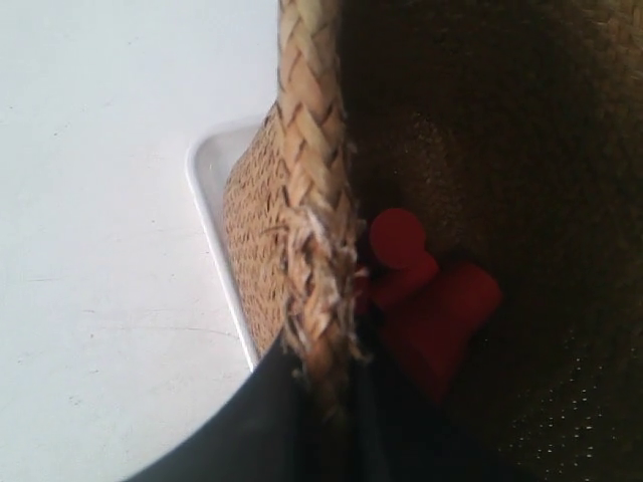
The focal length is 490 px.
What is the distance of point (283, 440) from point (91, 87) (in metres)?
0.338

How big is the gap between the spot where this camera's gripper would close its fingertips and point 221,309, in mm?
223

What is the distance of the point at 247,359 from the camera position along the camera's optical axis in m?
0.327

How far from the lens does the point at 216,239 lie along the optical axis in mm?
335

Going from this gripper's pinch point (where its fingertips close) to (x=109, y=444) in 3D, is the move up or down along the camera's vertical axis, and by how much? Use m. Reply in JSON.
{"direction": "down", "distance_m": 0.100}

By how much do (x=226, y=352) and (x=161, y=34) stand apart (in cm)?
23.8

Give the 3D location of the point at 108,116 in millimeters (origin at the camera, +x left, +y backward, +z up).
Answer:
(146, -343, 70)

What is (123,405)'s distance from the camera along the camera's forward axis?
0.299 meters

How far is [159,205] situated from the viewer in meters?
0.337

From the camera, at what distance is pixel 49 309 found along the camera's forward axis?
0.984 feet

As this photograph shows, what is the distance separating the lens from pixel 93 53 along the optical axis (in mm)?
352

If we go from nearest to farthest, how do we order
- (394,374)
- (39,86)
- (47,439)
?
(394,374) → (47,439) → (39,86)

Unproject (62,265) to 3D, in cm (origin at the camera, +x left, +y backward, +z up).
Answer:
(15.9, -30.9, -2.9)

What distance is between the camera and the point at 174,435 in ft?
0.992

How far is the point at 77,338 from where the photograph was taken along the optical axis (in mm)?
300

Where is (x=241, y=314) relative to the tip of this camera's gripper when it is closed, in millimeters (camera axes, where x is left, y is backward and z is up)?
(54, -210, -32)

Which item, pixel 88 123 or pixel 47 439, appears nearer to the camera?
pixel 47 439

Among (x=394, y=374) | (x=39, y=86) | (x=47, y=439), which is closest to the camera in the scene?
(x=394, y=374)

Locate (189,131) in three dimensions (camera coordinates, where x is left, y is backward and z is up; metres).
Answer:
(0.094, -0.358, 0.063)

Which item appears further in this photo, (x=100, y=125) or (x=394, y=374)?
(x=100, y=125)

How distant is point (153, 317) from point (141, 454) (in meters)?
0.079

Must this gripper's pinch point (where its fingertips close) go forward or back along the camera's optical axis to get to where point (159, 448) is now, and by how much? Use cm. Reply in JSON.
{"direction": "forward", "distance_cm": 17.8}

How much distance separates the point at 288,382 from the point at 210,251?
0.264 meters

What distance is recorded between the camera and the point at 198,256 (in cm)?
33.6

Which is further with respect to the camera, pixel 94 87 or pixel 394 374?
pixel 94 87

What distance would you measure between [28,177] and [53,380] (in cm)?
12.7

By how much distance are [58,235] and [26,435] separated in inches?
4.56
